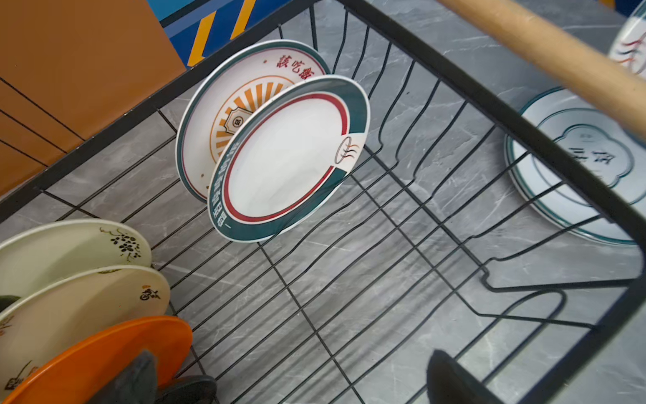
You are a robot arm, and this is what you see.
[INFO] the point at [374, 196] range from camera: 0.36 m
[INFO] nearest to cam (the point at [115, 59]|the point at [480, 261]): the point at [480, 261]
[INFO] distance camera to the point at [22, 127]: 0.36 m
